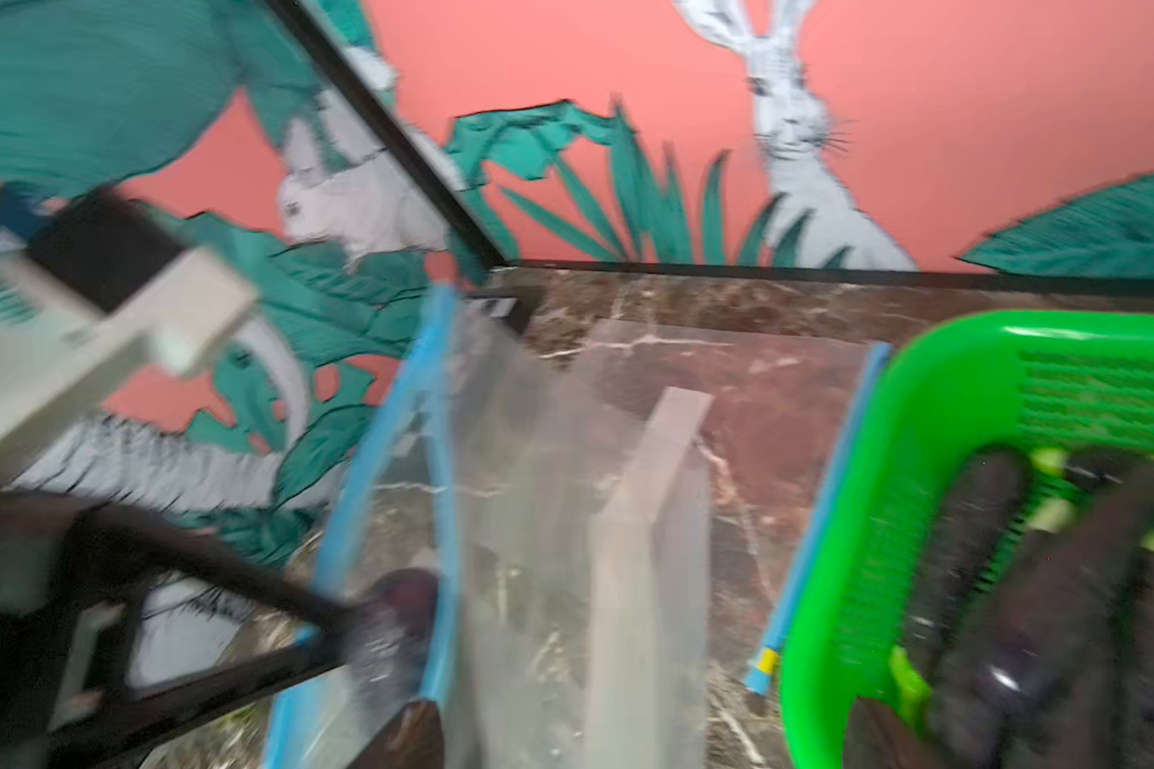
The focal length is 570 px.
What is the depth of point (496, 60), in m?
0.58
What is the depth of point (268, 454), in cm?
71.0
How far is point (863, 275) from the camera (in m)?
0.52
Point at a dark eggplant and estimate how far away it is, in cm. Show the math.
Position in the image: (987, 494)
Opposite edges: (903, 647), (1012, 448)
Apparent size = √((1012 - 903)² + (647 - 448)²) = 227 px
True size ≈ 12.5 cm
Depth = focal length · true size / apparent size = 570 · 12.5 / 227 = 31.4 cm
